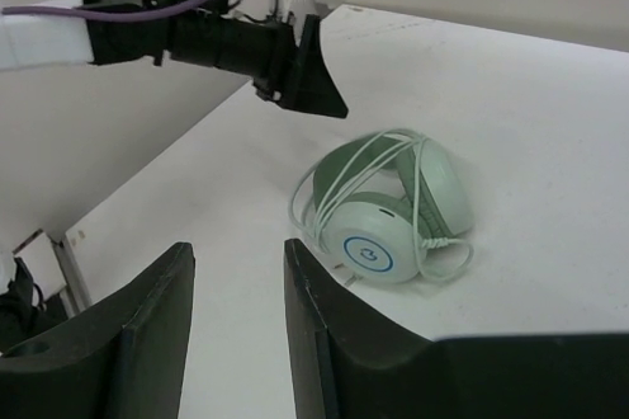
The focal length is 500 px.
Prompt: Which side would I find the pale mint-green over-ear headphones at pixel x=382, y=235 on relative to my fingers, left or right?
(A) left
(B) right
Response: B

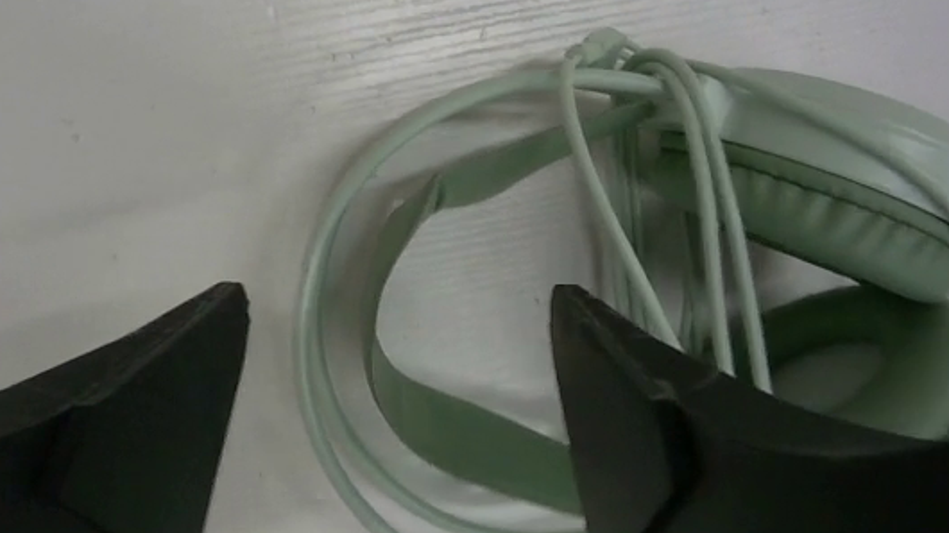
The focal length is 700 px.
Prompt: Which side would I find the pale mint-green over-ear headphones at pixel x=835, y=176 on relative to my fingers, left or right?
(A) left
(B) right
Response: B

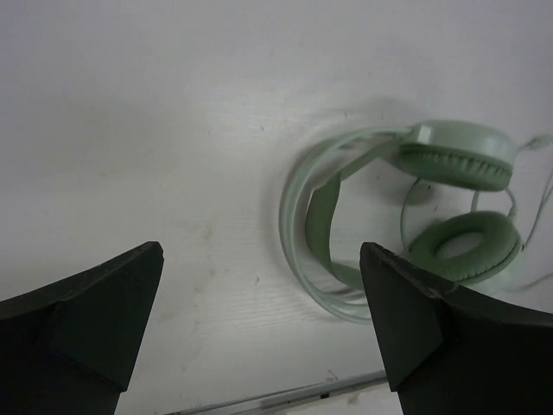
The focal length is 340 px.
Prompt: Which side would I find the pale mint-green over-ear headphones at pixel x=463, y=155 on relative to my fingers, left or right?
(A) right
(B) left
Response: A

